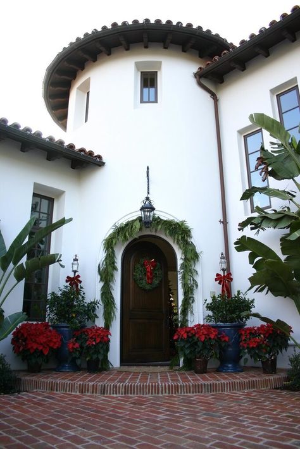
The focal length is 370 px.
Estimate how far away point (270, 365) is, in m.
6.672
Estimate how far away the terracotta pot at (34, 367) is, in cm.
678.7
